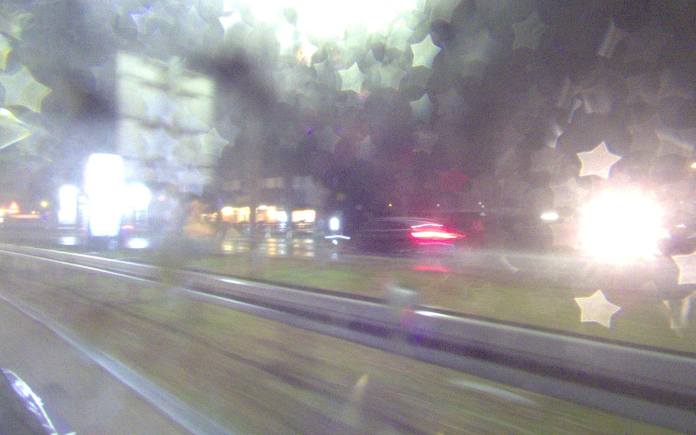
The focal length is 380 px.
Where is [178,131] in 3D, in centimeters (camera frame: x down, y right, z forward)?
(-228, -461, 1022)

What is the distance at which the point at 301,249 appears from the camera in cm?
1663

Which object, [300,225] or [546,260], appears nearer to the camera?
[546,260]

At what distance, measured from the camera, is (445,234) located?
41.3ft

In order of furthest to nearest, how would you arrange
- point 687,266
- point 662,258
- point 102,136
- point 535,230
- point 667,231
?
point 667,231 → point 535,230 → point 102,136 → point 662,258 → point 687,266

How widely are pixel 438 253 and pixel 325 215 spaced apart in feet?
80.3

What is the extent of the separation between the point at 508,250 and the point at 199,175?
12.2m

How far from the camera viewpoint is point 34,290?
278 inches

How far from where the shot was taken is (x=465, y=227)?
1257 centimetres

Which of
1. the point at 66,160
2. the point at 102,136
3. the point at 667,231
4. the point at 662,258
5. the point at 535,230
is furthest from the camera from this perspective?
the point at 667,231

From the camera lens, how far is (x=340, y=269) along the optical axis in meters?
9.04

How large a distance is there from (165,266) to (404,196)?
2395 centimetres

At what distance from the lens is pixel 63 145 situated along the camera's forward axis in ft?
111

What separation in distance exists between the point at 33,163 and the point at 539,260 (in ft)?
157

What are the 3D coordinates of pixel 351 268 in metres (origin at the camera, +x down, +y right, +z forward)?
(1.19, 0.07, 9.27)

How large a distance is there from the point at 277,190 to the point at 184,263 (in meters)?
28.2

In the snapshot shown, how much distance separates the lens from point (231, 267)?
1016 centimetres

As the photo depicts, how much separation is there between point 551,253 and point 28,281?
15645mm

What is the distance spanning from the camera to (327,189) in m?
36.4

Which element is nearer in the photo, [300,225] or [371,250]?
[371,250]

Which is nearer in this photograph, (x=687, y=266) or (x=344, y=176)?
(x=687, y=266)

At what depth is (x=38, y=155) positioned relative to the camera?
33274 millimetres

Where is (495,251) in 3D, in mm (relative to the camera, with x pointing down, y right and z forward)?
(1259, 5639, 14671)
